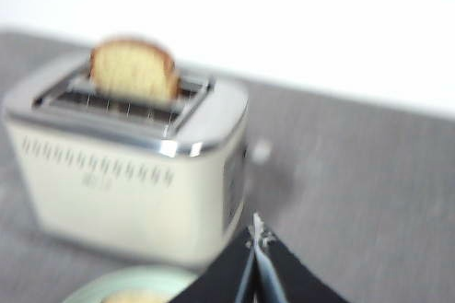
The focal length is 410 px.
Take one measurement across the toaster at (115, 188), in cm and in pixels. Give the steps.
Real size ≈ 18.8 cm
Edge pixels: (103, 250), (134, 95)
Size in the image = √((134 - 103)² + (250 - 95)²) = 158 px
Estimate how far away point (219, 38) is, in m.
0.870
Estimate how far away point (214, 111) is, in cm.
43.6
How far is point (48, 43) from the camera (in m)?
0.984
